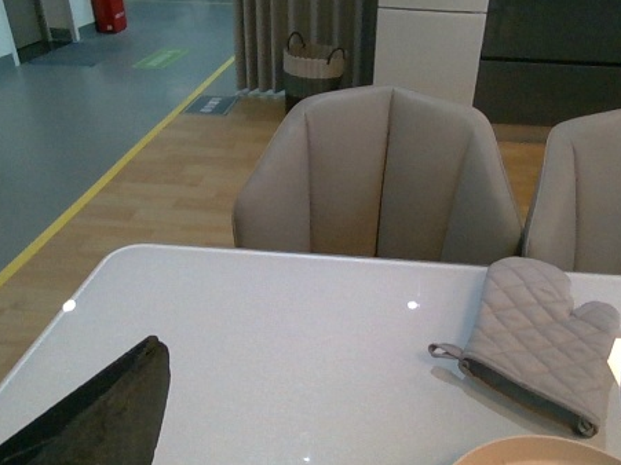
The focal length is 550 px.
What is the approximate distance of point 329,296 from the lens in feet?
2.327

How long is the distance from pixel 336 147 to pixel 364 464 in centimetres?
52.6

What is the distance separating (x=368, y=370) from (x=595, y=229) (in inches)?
19.78

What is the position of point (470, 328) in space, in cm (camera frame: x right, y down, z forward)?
(19.2, 11.4, 64.6)

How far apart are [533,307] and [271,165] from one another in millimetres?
449

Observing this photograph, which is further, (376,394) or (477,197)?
(477,197)

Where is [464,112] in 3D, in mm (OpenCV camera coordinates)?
(243, -190, 855)

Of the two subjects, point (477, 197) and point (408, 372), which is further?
point (477, 197)

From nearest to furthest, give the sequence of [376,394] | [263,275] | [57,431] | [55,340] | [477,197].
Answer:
[57,431] → [376,394] → [55,340] → [263,275] → [477,197]

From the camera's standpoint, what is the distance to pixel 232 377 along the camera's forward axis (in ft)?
1.906

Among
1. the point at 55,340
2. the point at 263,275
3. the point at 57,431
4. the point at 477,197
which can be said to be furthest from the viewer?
the point at 477,197

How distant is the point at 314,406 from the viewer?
0.543m

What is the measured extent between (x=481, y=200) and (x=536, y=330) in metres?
0.298

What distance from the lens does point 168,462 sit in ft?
1.603

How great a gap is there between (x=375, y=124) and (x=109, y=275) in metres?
0.457

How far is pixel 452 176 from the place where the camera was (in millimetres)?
869

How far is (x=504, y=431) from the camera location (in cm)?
50.8

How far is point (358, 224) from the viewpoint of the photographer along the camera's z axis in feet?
3.036

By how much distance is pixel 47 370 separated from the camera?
593mm

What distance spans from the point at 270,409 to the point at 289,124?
48.2 centimetres

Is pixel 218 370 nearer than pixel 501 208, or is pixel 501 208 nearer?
pixel 218 370

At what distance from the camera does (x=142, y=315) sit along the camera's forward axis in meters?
0.675

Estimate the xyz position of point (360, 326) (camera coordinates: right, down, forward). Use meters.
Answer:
(0.060, 0.113, 0.653)
